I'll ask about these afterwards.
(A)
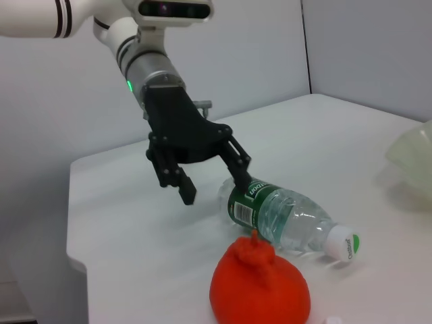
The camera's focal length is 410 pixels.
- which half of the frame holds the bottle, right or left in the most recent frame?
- Right.
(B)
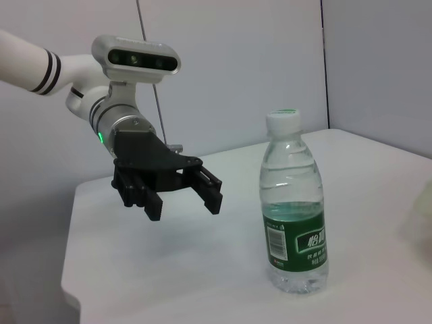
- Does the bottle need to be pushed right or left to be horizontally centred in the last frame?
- Left.
